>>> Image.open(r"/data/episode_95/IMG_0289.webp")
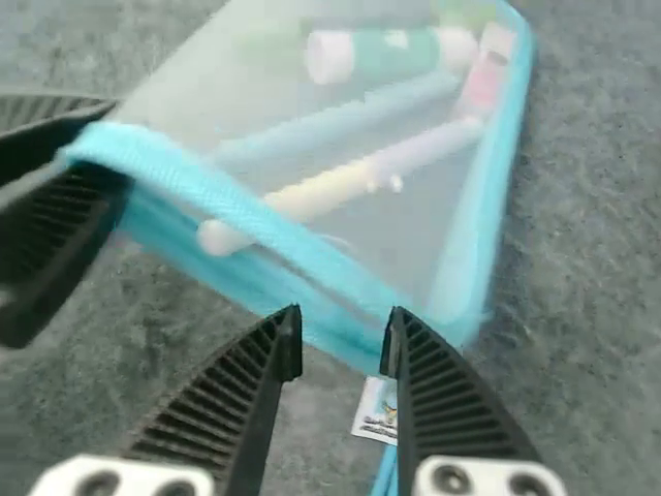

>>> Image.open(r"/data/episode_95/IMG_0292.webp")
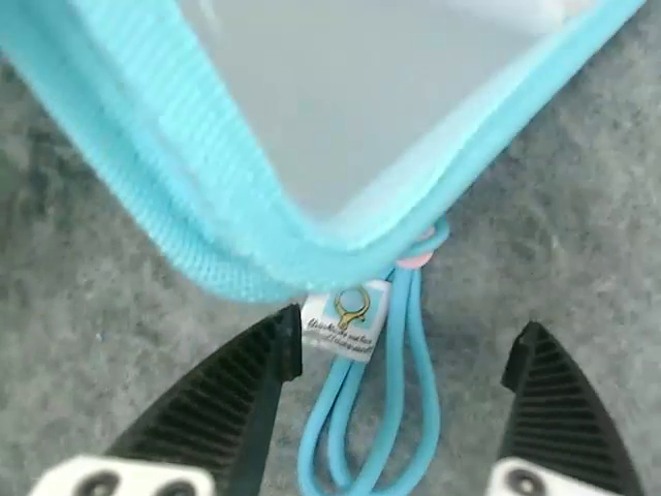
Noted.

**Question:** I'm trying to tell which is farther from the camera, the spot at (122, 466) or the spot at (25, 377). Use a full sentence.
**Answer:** For the spot at (122, 466) versus the spot at (25, 377), the deeper object is the spot at (25, 377).

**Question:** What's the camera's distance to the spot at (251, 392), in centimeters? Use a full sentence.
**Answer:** The spot at (251, 392) appears at a camera distance of 10.1cm.

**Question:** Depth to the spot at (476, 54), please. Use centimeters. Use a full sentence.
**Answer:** The range from the camera to the spot at (476, 54) is 17.5cm.

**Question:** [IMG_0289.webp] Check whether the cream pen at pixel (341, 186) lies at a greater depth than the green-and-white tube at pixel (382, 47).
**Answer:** no

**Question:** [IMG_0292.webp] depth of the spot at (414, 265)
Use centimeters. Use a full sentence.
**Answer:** Seen from the camera, the spot at (414, 265) lies at a depth of 16.9cm.

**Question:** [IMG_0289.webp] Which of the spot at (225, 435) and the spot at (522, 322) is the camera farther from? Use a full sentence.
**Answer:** Between the spot at (225, 435) and the spot at (522, 322), the greater distance from the camera belongs to the spot at (522, 322).

